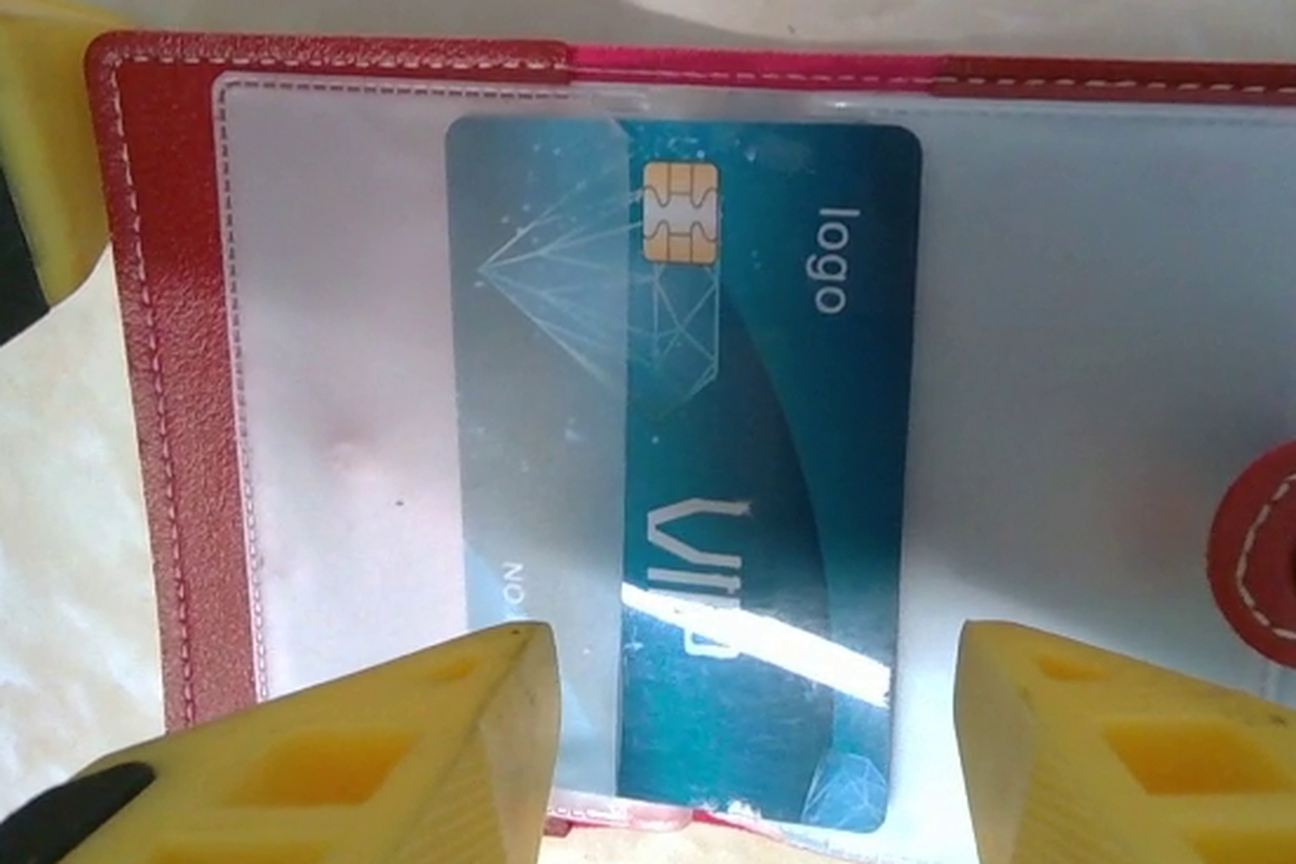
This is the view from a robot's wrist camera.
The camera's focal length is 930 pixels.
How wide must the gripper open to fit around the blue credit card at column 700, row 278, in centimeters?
5.1
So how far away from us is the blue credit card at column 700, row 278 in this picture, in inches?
3.9
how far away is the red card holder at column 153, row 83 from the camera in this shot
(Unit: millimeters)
108
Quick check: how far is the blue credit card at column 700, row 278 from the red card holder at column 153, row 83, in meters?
0.070
